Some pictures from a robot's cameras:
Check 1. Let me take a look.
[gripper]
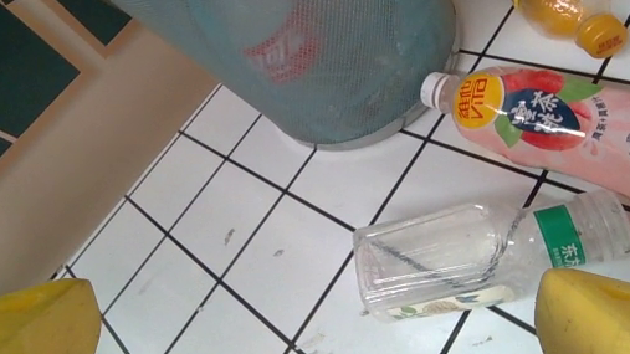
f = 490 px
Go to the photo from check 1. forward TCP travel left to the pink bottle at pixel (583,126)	20.2cm.
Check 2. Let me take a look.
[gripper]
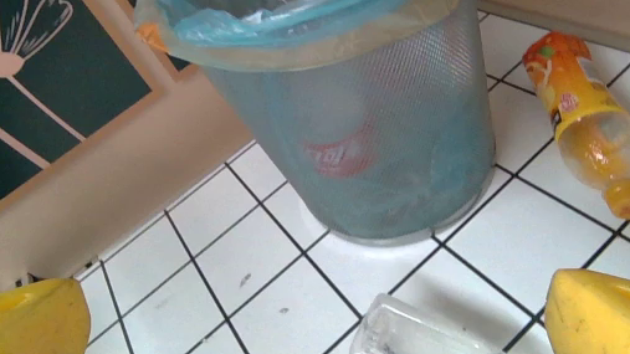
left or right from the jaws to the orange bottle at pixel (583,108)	Right.
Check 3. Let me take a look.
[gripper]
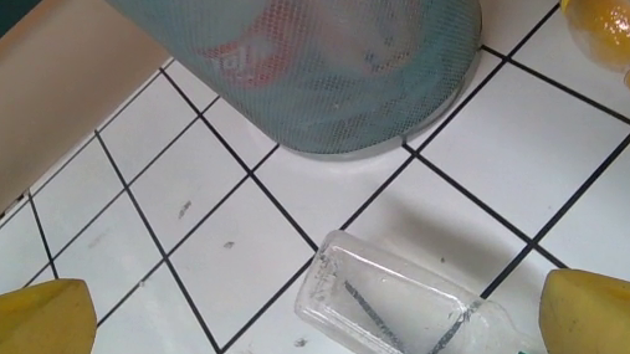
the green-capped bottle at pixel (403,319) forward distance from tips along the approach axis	14.9cm.
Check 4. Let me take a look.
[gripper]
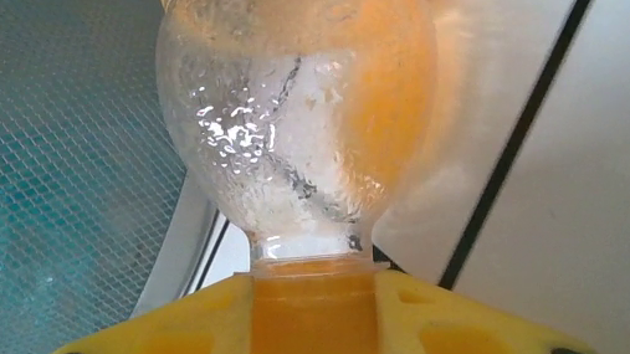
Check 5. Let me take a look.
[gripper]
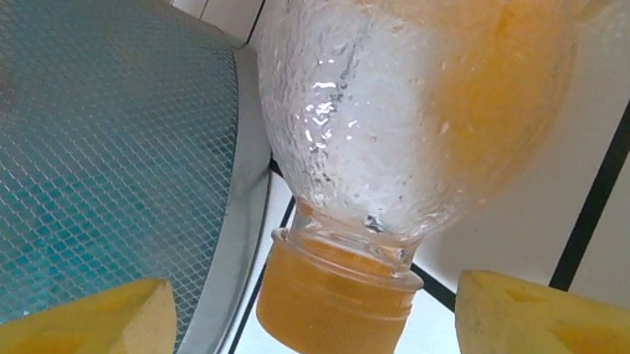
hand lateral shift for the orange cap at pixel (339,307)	Right by 0.4cm.
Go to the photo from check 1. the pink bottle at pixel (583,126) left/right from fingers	Right by 17.2cm.
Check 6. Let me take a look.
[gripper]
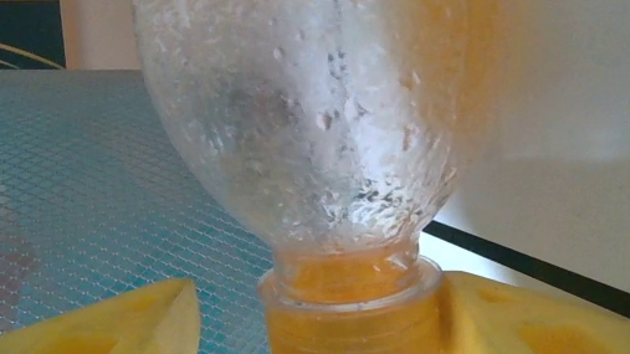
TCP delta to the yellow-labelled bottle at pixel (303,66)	Left by 0.2cm; up by 4.9cm; back by 0.4cm.
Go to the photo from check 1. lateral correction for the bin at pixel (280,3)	Left by 1.8cm.
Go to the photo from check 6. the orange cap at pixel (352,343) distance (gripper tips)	1.8cm.
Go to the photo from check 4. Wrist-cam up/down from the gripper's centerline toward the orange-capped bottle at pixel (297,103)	Up.
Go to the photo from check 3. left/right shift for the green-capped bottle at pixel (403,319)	Right by 6.0cm.
